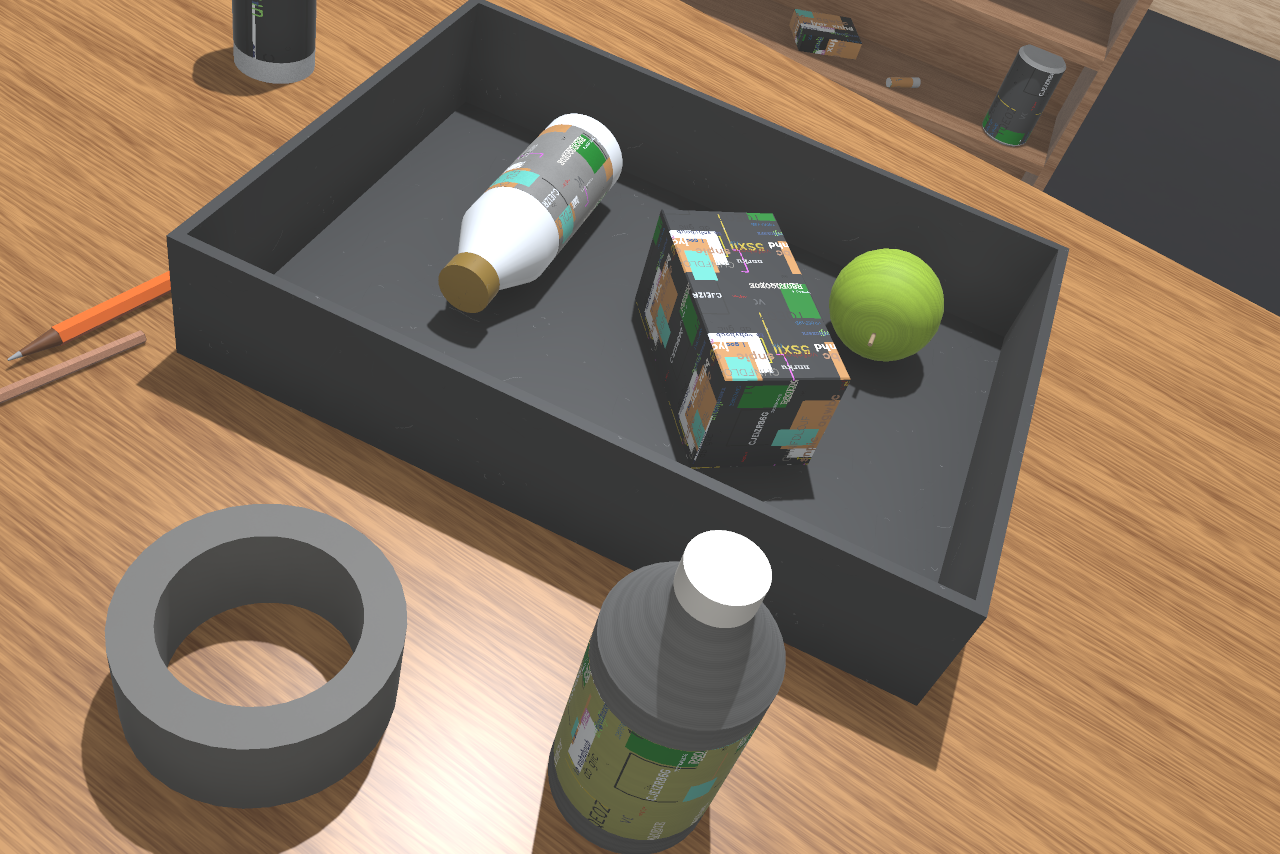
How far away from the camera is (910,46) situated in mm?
1716

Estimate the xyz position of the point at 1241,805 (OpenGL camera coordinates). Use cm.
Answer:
(28.1, -17.7, -54.4)

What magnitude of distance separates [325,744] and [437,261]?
323 mm

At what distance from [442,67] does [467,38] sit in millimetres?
32

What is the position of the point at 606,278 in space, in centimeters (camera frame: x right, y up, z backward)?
(-2.0, 8.8, -69.3)

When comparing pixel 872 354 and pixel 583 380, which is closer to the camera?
pixel 583 380

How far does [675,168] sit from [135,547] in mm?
412

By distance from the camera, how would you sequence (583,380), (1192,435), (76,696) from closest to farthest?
(76,696) → (583,380) → (1192,435)

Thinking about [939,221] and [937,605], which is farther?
[939,221]

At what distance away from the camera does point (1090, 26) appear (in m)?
1.539

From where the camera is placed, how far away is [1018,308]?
72.6cm

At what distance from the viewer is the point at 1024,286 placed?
714 millimetres

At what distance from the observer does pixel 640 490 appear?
1.701 feet

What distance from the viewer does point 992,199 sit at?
85.7 centimetres

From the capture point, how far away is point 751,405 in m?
0.576

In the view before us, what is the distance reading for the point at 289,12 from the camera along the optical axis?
0.723 meters

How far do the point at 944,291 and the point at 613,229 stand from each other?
0.213m
